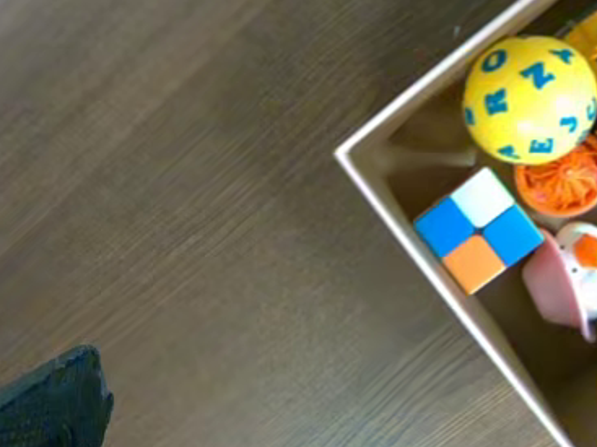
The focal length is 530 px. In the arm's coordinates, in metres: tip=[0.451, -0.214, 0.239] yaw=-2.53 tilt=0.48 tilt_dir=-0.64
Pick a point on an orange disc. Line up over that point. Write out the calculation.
Orange disc: at (562, 186)
Going straight down, the gripper lands at: (410, 261)
Offset right in the image ≈ 0.079 m
Offset up in the image ≈ 0.035 m
Image right, in the arm's axes = (cos(yaw), sin(yaw)) = (cos(-2.53), sin(-2.53)) = (-0.819, -0.574)
Image up, in the arm's axes = (-sin(yaw), cos(yaw)) = (0.574, -0.819)
Move = offset right · image right + offset up · image up = 0.079 · (-0.819, -0.574) + 0.035 · (0.574, -0.819) = (-0.045, -0.074) m
Target = tip + move = (0.451, -0.214) + (-0.045, -0.074) = (0.406, -0.288) m
Length of the move = √((-0.045)² + (-0.074)²) = 0.087 m
Lined up to begin with (within 0.02 m)? 0.087 ≥ 0.02, so no
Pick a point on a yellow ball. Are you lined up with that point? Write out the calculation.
Yellow ball: at (529, 98)
Going straight down, the gripper lands at: (410, 261)
Offset right in the image ≈ 0.053 m
Offset up in the image ≈ 0.075 m
Image right, in the arm's axes = (cos(yaw), sin(yaw)) = (cos(-2.53), sin(-2.53)) = (-0.819, -0.574)
Image up, in the arm's axes = (-sin(yaw), cos(yaw)) = (0.574, -0.819)
Move = offset right · image right + offset up · image up = 0.053 · (-0.819, -0.574) + 0.075 · (0.574, -0.819) = (0.000, -0.092) m
Target = tip + move = (0.451, -0.214) + (0.000, -0.092) = (0.451, -0.306) m
Length of the move = √(0.000² + (-0.092)²) = 0.092 m
Lined up (within 0.02 m)? 0.092 ≥ 0.02, so no
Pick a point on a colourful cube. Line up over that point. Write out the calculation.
Colourful cube: at (479, 231)
Going straight down, the gripper lands at: (410, 261)
Offset right in the image ≈ 0.033 m
Offset up in the image ≈ 0.010 m
Image right, in the arm's axes = (cos(yaw), sin(yaw)) = (cos(-2.53), sin(-2.53)) = (-0.819, -0.574)
Image up, in the arm's axes = (-sin(yaw), cos(yaw)) = (0.574, -0.819)
Move = offset right · image right + offset up · image up = 0.033 · (-0.819, -0.574) + 0.010 · (0.574, -0.819) = (-0.021, -0.027) m
Target = tip + move = (0.451, -0.214) + (-0.021, -0.027) = (0.430, -0.241) m
Length of the move = √((-0.021)² + (-0.027)²) = 0.034 m
Lined up to begin with (within 0.02 m)? 0.034 ≥ 0.02, so no
